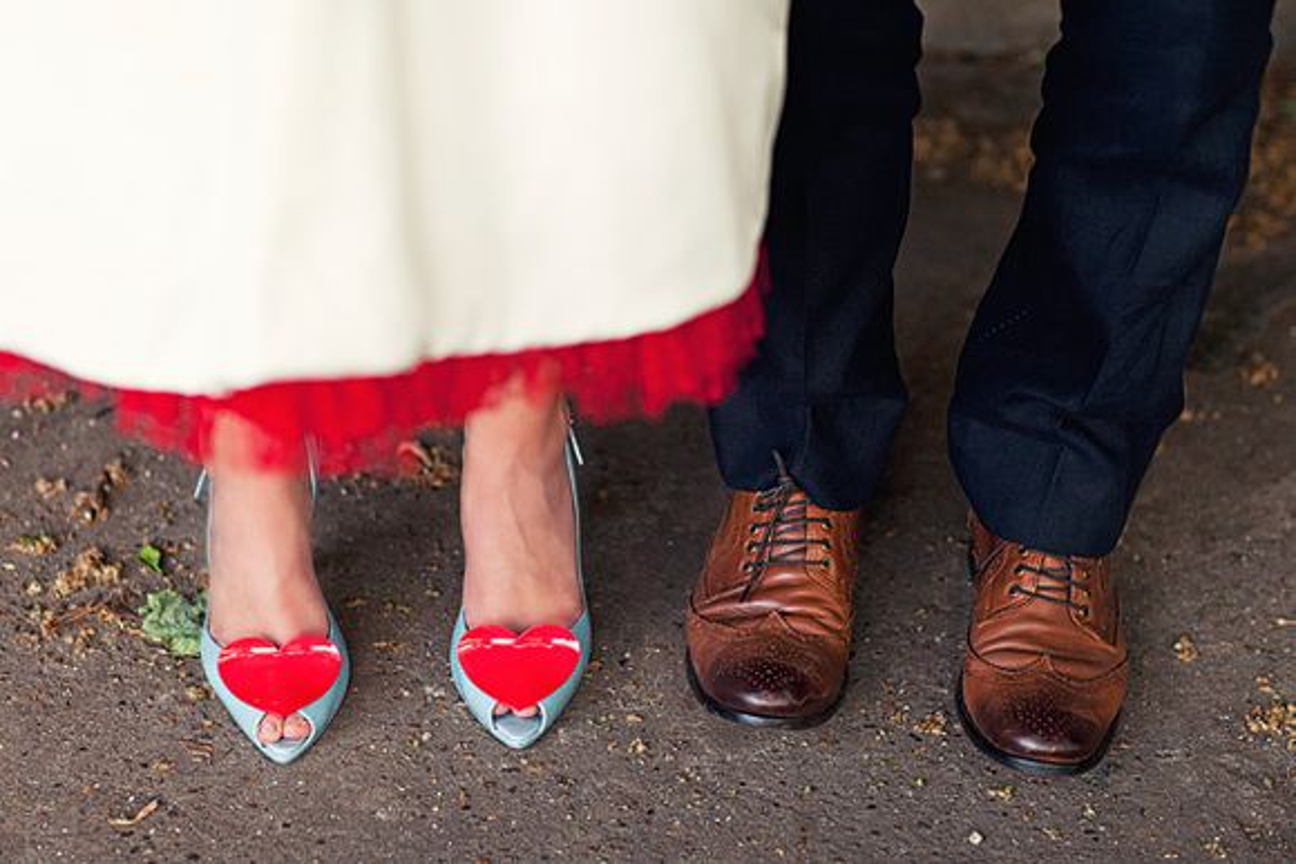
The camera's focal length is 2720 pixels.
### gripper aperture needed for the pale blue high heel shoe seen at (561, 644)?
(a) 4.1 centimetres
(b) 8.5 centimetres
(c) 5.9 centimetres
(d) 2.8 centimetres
(b) 8.5 centimetres

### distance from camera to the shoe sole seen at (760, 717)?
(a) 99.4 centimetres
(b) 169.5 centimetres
(b) 169.5 centimetres

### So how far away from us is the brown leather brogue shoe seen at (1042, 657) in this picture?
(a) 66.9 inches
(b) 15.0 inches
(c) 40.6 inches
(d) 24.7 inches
(a) 66.9 inches

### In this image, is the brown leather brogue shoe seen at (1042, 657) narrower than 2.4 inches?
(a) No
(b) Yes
(a) No

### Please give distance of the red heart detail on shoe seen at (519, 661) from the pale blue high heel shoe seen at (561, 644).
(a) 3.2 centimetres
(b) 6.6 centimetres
(a) 3.2 centimetres

